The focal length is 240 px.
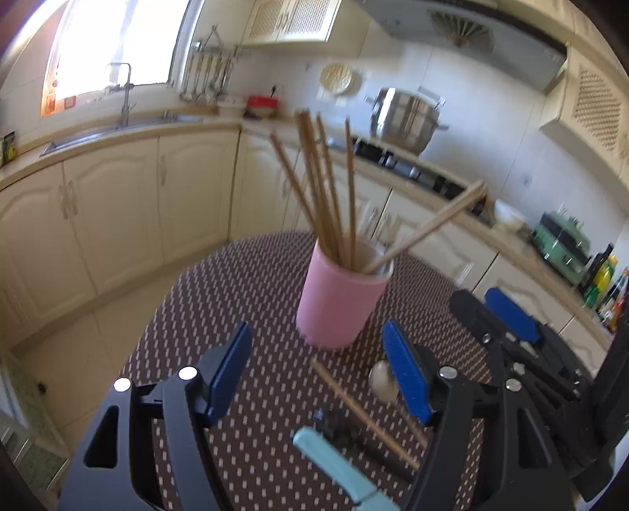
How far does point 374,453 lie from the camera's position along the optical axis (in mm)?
173

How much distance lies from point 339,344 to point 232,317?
0.127 meters

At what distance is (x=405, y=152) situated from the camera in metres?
0.815

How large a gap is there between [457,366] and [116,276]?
4.200 feet

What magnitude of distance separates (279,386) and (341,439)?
8.0 cm

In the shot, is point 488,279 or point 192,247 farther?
point 192,247

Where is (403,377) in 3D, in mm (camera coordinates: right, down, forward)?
(35, 46, 85)

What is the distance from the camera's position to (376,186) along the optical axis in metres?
0.756

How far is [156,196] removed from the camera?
2.825 ft

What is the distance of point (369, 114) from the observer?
117.8 cm

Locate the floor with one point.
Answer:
(98, 334)

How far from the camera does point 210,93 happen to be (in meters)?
1.204

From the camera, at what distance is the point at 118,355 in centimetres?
70.8

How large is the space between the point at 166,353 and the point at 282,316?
145mm

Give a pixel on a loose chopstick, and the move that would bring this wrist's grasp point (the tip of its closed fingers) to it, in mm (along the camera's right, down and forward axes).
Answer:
[362, 413], offset (46, 113, 73)

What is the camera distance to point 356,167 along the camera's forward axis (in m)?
0.772

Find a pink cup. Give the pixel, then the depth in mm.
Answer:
(338, 303), 226 mm

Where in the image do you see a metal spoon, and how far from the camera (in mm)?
[383,379], 233 mm

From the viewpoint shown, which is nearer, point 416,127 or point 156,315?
point 156,315

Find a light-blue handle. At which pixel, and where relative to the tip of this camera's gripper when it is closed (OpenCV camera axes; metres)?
[334,468], offset (0.016, 0.142, 0.022)

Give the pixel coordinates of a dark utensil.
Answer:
(346, 429)

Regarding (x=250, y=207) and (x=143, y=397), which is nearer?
(x=143, y=397)

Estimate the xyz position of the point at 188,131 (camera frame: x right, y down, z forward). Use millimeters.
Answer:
(-545, -561, 812)
